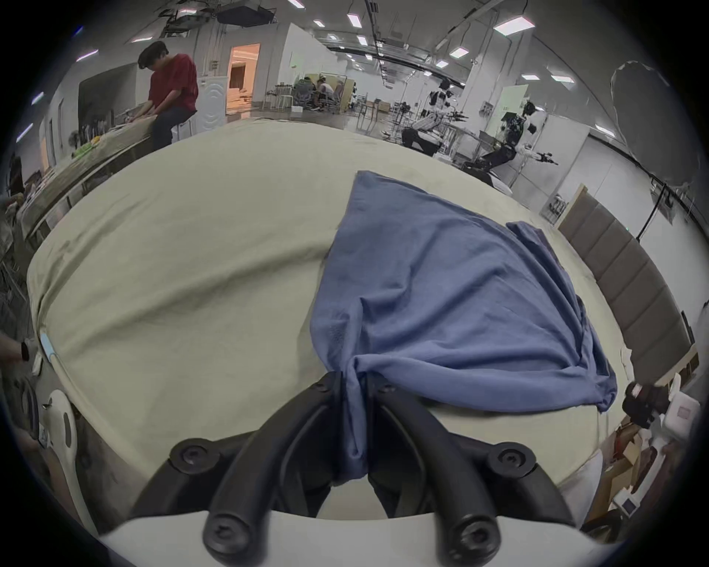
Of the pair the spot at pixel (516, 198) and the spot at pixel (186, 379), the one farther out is the spot at pixel (516, 198).
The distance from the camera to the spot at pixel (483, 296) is 21.6 cm.
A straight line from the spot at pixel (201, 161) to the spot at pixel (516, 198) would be 382.4 cm long.
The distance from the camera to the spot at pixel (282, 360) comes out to 13.9 cm.
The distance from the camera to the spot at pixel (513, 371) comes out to 15.7 cm.
